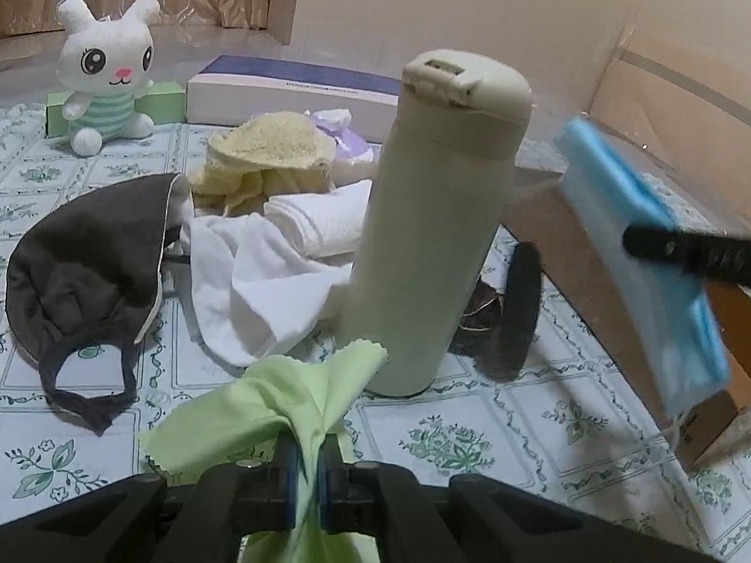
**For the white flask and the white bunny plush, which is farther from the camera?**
The white bunny plush

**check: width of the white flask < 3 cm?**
No

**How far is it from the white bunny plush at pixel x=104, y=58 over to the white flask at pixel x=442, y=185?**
Approx. 40.9 cm

